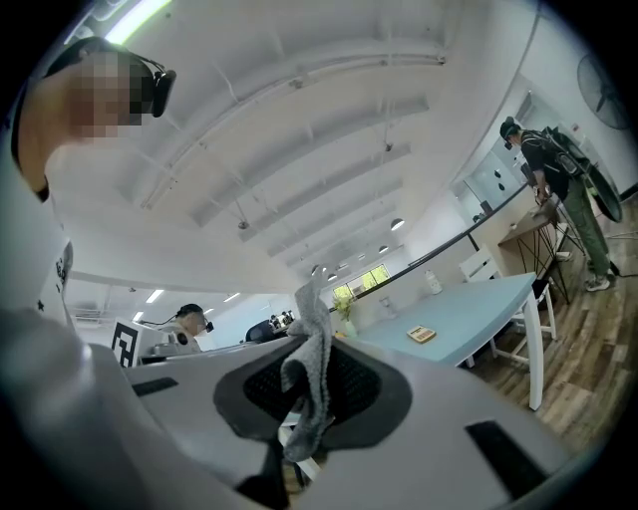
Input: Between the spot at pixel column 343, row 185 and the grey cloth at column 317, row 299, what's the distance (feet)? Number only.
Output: 13.8
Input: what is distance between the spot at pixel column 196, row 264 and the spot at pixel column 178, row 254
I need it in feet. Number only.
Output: 1.3
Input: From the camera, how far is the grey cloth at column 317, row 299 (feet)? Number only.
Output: 0.3
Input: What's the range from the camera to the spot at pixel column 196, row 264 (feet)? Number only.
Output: 8.0
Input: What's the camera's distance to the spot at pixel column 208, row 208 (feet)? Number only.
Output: 8.3
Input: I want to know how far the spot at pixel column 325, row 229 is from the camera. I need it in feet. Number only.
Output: 16.5
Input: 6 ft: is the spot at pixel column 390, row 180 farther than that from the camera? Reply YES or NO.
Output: YES
